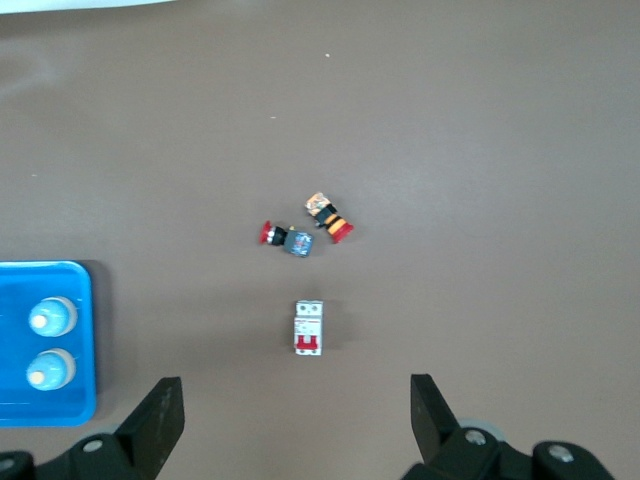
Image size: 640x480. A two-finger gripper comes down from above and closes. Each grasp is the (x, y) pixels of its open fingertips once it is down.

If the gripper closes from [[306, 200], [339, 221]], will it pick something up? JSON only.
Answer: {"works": false, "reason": "finger_hits_object"}

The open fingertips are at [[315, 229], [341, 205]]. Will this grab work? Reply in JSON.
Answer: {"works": true}

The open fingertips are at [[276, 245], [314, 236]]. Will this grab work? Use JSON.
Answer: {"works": false, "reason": "finger_hits_object"}

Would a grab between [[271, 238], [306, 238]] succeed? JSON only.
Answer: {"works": false, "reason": "too_narrow"}

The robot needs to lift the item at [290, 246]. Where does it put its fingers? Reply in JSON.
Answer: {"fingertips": [[283, 254], [294, 221]]}

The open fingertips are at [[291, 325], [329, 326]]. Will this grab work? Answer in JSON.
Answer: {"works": true}

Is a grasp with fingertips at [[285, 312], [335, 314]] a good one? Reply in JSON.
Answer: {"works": true}

